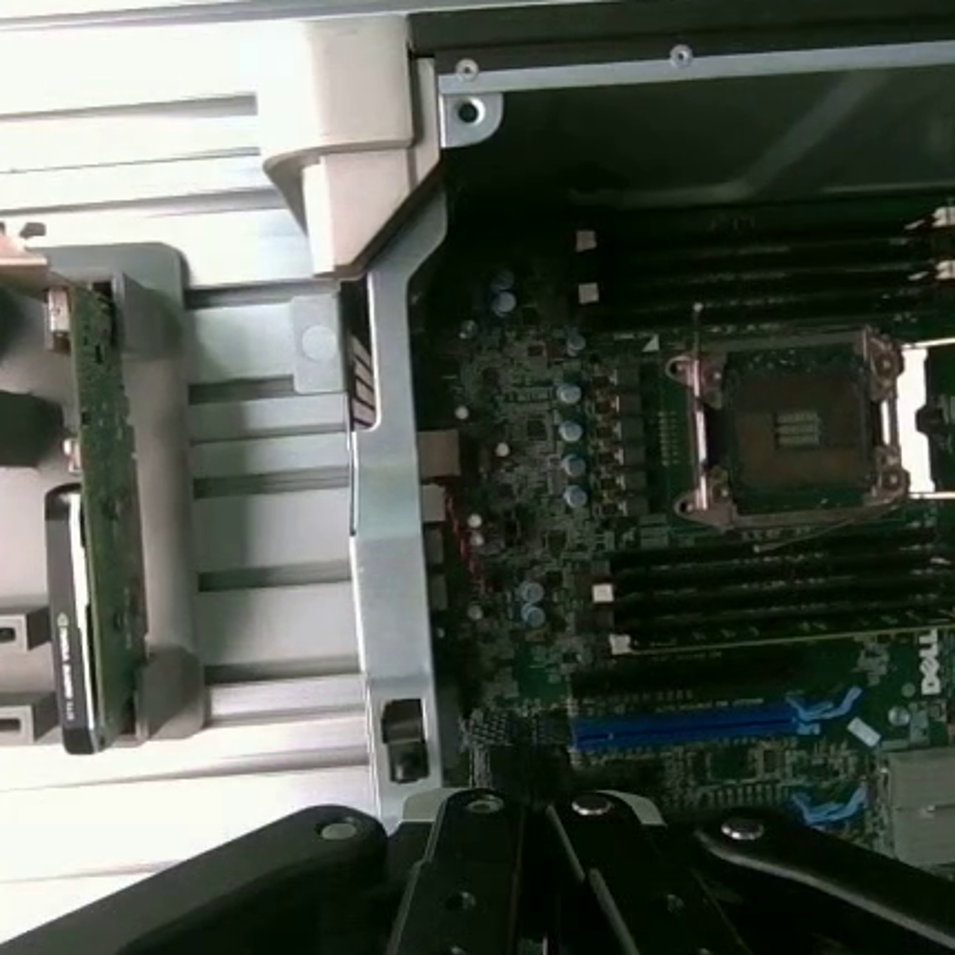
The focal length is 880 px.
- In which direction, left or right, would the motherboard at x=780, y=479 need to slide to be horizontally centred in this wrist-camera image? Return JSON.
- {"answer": "left"}
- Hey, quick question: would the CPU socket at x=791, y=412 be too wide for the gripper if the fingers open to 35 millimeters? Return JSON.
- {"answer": true}
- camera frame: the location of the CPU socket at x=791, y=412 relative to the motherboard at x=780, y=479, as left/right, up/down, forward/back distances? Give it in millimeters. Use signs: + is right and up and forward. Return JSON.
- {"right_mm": 4, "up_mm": 27, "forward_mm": 0}
